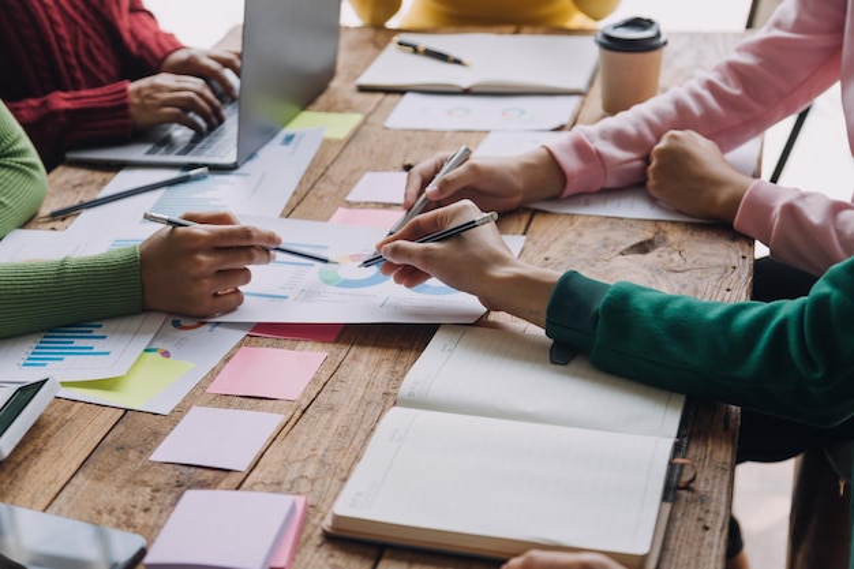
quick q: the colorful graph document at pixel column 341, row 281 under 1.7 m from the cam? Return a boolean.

true

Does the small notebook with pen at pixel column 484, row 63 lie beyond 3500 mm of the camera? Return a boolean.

false

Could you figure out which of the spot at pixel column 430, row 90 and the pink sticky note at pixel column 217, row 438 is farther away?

the spot at pixel column 430, row 90

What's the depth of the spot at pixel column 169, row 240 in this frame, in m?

1.125 m

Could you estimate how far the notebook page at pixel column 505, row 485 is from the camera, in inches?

35.4 in

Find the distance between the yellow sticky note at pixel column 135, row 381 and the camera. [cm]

104.1 cm

